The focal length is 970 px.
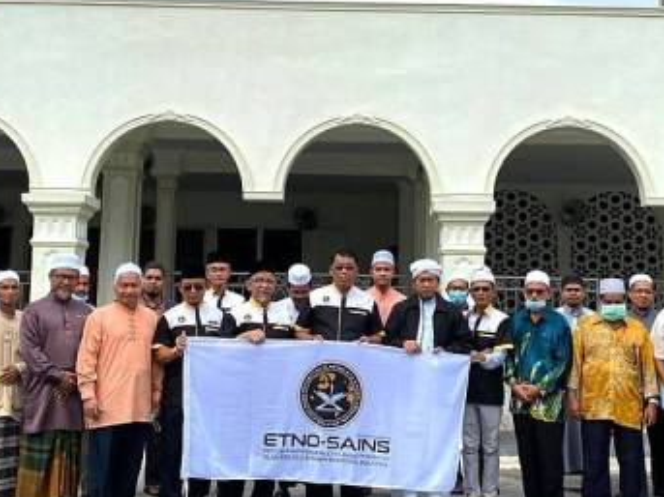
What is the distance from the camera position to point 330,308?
6.12 metres

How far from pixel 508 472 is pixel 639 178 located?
4.03 m

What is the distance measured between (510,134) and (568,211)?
5.05 meters

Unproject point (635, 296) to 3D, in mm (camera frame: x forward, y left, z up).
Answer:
(6145, -1949, -310)

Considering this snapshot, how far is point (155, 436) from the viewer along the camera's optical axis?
6.39 meters

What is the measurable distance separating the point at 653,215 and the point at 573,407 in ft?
32.7

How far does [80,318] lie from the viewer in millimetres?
5772

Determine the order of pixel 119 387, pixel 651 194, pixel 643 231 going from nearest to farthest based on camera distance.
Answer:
pixel 119 387 < pixel 651 194 < pixel 643 231

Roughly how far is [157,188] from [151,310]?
25.1ft

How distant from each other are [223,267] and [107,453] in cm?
130

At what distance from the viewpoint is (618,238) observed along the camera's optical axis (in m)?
15.1

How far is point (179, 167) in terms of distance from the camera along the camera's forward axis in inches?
527

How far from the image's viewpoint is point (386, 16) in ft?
34.5

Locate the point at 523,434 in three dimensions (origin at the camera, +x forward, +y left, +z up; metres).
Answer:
(5.91, -1.17, -1.13)

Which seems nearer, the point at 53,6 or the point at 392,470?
the point at 392,470

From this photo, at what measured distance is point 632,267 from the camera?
49.3ft

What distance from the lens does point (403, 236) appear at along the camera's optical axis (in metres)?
14.9

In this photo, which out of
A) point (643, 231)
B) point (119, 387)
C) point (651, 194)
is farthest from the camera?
point (643, 231)

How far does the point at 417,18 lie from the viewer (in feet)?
34.4

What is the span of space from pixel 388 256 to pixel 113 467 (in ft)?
6.79

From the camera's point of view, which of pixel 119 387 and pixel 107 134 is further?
pixel 107 134

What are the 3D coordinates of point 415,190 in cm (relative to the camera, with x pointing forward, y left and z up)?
(1428, -124, 86)

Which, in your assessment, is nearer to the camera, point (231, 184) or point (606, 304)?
point (606, 304)
